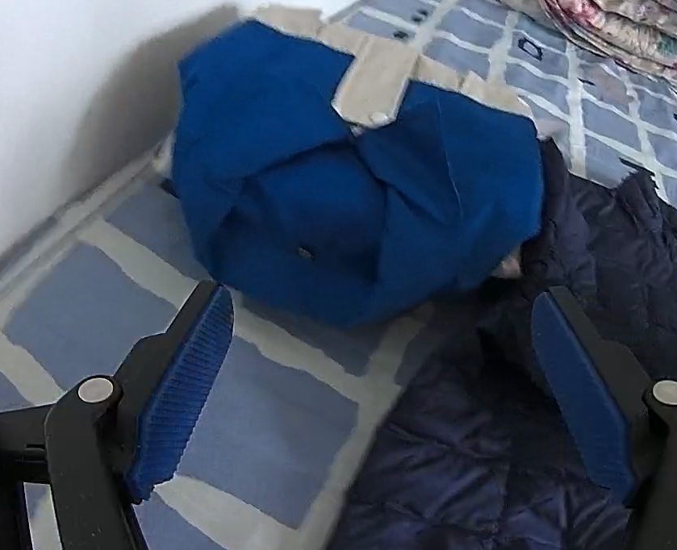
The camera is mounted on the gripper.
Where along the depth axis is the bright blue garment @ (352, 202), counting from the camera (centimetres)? Approximately 36.3 cm.
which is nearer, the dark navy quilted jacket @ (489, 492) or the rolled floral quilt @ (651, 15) The dark navy quilted jacket.
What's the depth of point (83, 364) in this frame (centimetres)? Approximately 33.6 cm.
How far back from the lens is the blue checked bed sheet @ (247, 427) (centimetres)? Approximately 33.7 cm.
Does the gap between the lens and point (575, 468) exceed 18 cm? Yes.
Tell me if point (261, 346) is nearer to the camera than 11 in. No.
